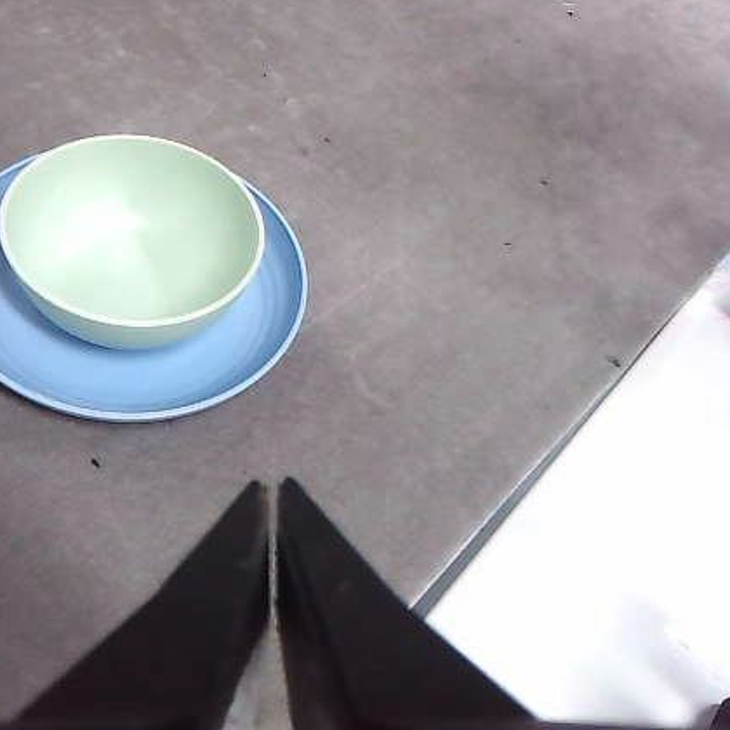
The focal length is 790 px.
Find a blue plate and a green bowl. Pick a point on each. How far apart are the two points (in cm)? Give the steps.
Blue plate: pixel (70, 374), depth ≈ 41.2 cm
Green bowl: pixel (131, 235), depth ≈ 46.6 cm
Gap in the image plane ≈ 8.1 cm
Depth gap = 46.6 - 41.2 = 5.4 cm
Distance = √(gap in the image plane² + depth gap²) = √(8.1² + 5.4²) = 9.7 cm
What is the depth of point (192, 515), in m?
0.383
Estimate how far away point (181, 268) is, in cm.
45.7
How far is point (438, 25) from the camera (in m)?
0.696
